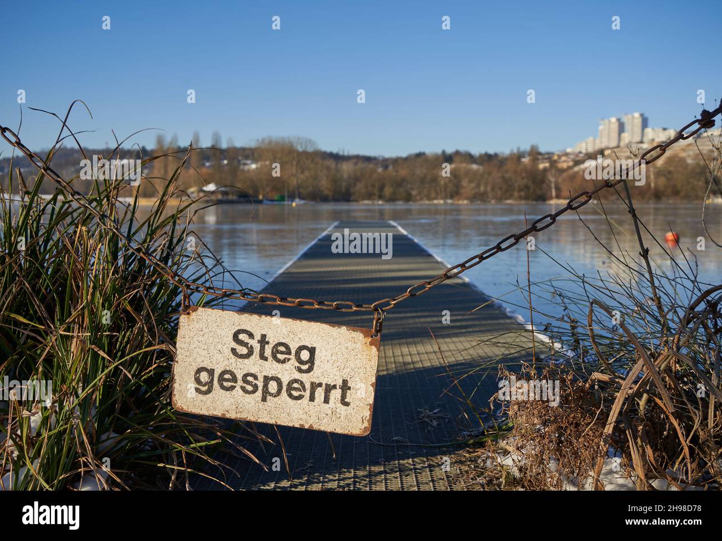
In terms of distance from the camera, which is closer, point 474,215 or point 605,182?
point 605,182

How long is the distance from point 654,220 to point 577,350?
91.5ft

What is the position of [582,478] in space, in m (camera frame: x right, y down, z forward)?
(0.91, 0.86, 2.67)

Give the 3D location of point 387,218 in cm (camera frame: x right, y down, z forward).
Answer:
(153, -304, 3806)

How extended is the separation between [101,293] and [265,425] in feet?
4.29

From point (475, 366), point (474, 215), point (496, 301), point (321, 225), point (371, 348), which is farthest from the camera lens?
point (474, 215)

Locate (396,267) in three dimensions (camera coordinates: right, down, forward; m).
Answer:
(0.68, -0.05, 12.48)

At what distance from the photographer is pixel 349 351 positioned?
7.72 ft

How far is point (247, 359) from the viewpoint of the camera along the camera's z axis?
2440 millimetres

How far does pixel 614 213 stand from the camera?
39.9m

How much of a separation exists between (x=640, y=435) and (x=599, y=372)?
0.45 meters

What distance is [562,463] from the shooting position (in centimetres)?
266

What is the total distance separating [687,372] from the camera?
9.41 feet

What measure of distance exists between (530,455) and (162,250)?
196cm

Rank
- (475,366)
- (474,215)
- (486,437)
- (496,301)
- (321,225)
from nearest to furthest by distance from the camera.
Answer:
(486,437) < (475,366) < (496,301) < (321,225) < (474,215)

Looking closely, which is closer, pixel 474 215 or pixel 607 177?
pixel 607 177

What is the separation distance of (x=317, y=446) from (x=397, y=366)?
1.77 m

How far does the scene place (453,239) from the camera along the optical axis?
2092 centimetres

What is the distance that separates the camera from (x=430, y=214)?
158 ft

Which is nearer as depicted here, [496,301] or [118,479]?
[118,479]

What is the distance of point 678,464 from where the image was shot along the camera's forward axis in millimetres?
2606

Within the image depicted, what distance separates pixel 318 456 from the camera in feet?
10.8

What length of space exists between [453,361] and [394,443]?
1.84 m
